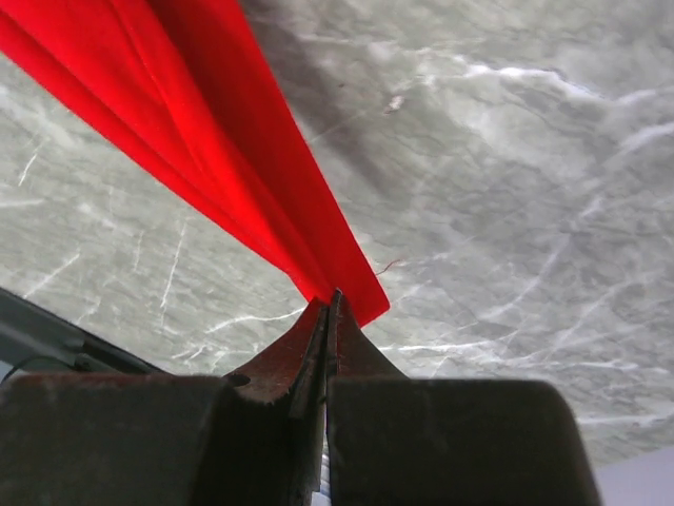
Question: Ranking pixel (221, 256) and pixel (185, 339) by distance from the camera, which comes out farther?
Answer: Pixel (185, 339) is the more distant one.

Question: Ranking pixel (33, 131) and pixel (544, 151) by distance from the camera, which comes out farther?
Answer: Pixel (33, 131) is the more distant one.

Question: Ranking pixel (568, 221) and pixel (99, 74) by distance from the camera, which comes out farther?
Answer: Pixel (568, 221) is the more distant one.

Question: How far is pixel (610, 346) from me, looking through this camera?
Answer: It's 21.3 centimetres away.

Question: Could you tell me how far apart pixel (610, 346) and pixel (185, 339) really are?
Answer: ~26.6 centimetres

